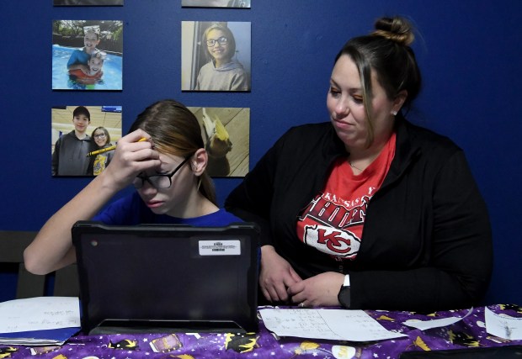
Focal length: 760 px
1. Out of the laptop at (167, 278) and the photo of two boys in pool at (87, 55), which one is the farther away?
The photo of two boys in pool is further away.
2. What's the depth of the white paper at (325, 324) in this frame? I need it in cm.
136.5 cm or so.
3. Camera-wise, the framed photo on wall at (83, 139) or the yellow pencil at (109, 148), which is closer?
The yellow pencil is in front.
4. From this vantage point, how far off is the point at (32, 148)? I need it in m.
That's 2.169 m.
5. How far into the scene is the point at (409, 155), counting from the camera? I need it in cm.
About 176.0 cm from the camera.
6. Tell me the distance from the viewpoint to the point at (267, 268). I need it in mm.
1766 mm or so.
